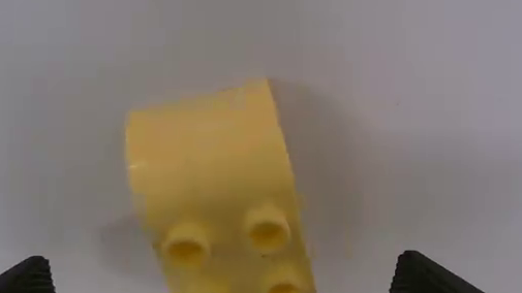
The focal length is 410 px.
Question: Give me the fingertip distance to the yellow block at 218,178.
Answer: Approx. 3.0 centimeters

